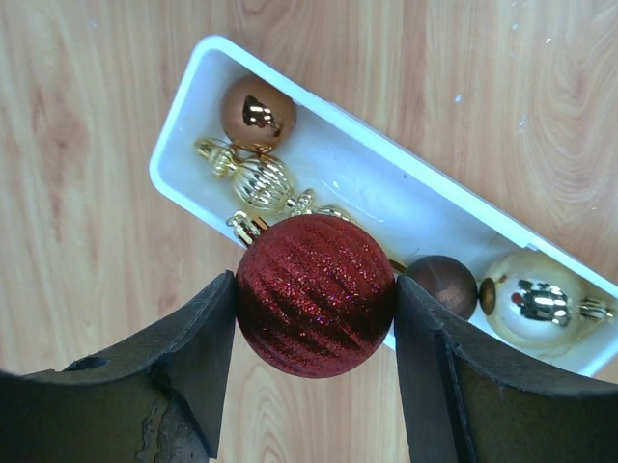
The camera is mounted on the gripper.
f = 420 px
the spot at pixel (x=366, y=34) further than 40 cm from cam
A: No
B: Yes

A

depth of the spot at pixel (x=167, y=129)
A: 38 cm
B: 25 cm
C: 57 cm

B

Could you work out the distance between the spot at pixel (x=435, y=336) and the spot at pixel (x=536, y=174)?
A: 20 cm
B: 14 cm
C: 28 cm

A

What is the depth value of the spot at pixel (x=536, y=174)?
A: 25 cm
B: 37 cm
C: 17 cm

A

